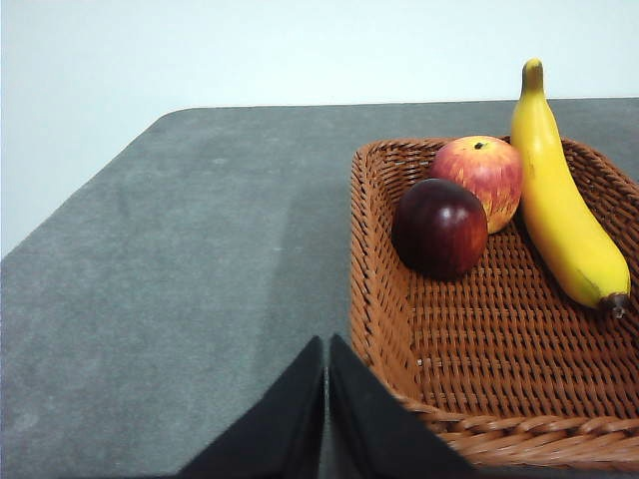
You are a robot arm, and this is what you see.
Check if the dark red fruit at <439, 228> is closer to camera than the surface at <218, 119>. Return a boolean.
true

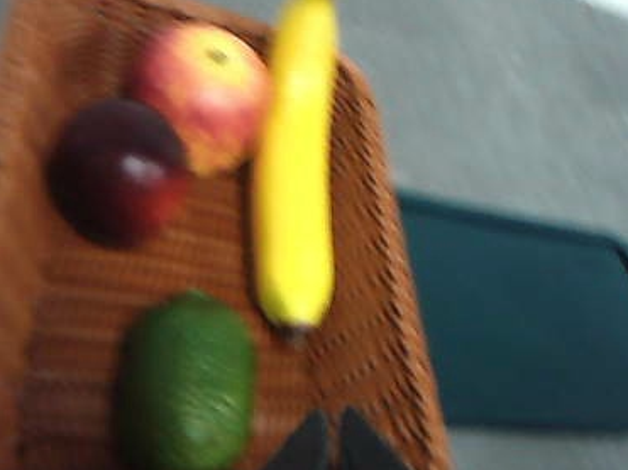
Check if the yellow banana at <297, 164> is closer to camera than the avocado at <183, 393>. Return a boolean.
false

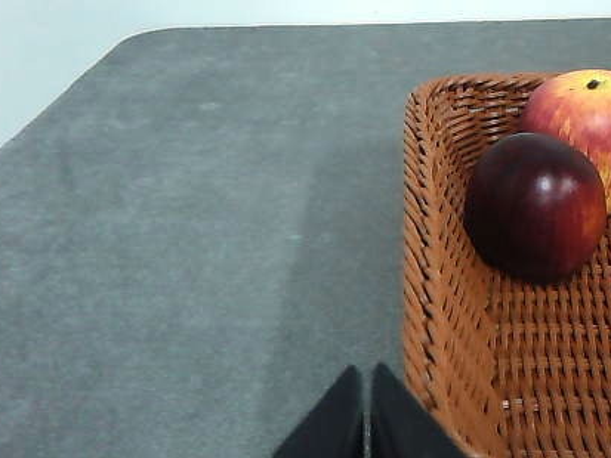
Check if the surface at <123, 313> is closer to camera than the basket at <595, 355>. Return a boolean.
false

